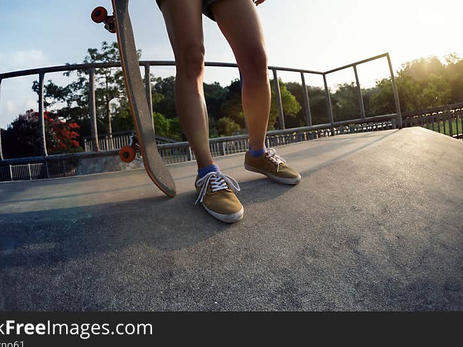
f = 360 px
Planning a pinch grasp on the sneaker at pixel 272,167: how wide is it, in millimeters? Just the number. 111
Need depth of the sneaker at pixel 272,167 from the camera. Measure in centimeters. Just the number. 137.8
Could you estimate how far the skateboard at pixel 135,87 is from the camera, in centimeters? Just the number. 125.7
